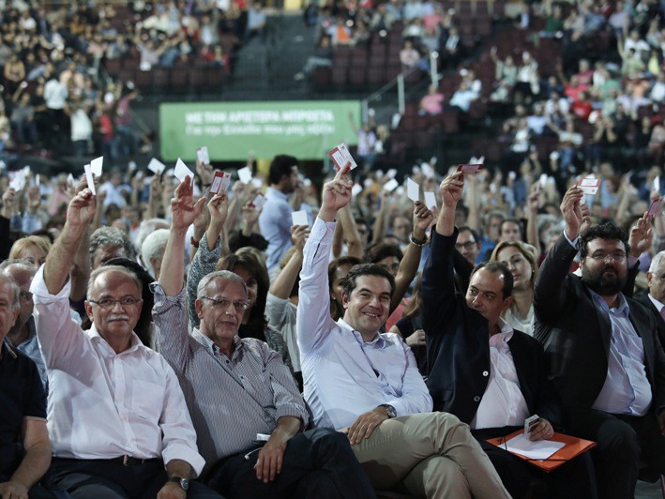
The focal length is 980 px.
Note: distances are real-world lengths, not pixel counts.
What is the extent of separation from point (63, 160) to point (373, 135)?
15.9ft

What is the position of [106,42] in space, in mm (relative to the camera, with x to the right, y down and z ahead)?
(-4386, -4013, 19052)

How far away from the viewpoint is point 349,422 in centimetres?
389

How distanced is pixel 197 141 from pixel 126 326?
12235mm

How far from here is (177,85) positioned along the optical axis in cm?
1698

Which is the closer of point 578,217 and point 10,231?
point 578,217

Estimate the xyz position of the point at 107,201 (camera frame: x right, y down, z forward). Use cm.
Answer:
(-259, -56, 1128)

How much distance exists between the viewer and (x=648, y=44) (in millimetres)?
17060

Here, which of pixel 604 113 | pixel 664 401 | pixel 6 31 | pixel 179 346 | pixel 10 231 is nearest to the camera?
pixel 179 346

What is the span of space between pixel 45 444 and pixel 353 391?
4.17 feet

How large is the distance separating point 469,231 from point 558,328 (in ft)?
6.35

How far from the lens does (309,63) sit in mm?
17702

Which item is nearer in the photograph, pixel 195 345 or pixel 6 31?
pixel 195 345

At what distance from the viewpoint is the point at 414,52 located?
17769mm

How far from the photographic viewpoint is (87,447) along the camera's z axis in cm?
334

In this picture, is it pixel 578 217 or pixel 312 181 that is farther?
pixel 312 181

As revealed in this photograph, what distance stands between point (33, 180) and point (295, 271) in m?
8.66

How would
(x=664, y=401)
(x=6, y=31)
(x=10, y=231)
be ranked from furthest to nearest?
1. (x=6, y=31)
2. (x=10, y=231)
3. (x=664, y=401)

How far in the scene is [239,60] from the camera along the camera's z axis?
61.5 ft

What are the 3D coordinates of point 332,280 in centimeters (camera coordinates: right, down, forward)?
(0, 15, 484)

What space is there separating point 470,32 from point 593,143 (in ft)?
19.2

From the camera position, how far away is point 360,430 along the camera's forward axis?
3752mm

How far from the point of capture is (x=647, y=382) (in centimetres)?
457
